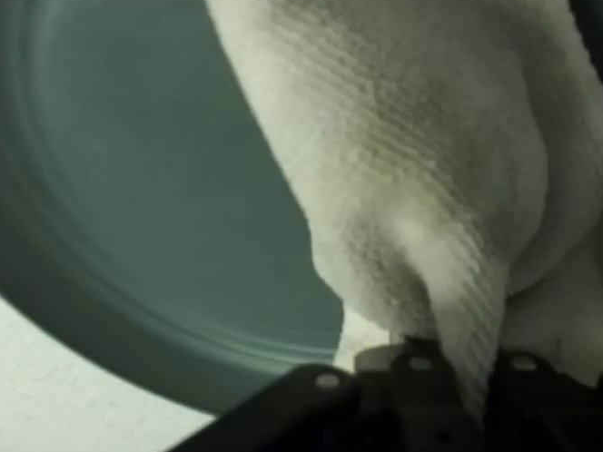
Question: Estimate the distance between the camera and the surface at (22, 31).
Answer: 21.0 cm

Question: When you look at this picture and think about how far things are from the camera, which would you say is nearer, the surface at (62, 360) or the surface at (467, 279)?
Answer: The surface at (467, 279)

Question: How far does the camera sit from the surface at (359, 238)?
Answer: 14.4 cm

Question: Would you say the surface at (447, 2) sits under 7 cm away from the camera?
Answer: No

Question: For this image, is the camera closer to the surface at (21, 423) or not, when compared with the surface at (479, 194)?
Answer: No

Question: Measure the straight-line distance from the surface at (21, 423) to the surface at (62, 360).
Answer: 9.6 cm

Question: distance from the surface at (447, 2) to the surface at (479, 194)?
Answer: 4.3 cm

